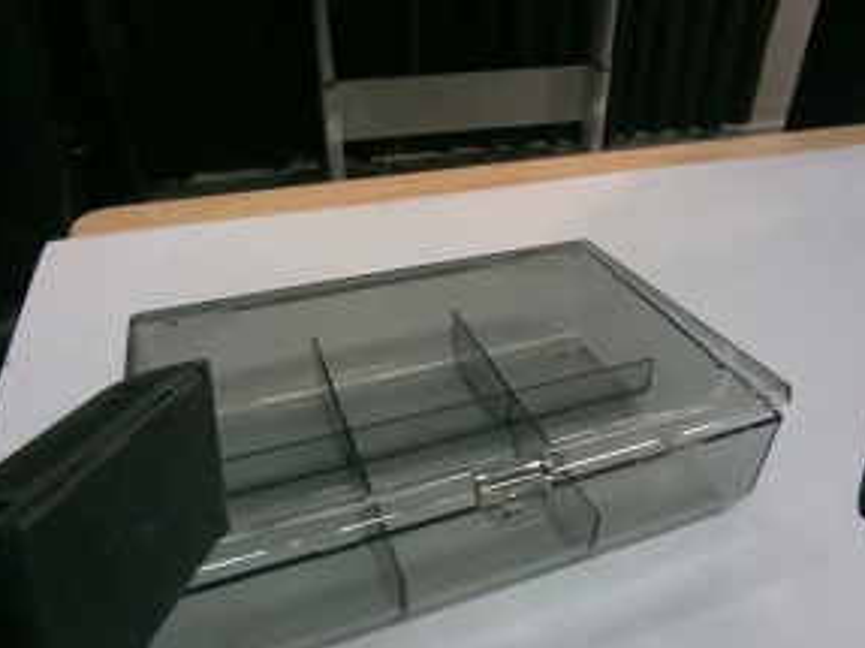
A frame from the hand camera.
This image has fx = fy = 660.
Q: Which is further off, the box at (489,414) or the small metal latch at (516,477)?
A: My answer is the box.
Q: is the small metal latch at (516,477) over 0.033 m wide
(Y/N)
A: N
